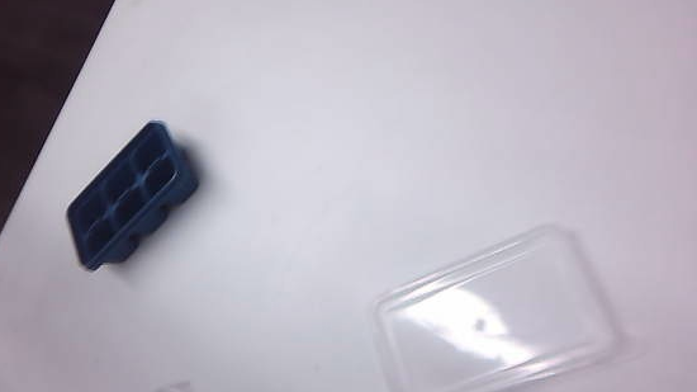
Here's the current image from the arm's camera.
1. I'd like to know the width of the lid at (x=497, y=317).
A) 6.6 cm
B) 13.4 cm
A)
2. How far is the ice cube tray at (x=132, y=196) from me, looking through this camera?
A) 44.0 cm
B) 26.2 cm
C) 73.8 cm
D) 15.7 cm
A)
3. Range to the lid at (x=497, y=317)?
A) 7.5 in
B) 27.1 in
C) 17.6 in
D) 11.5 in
D)
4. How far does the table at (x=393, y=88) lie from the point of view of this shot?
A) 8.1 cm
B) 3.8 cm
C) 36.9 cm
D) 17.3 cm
C)
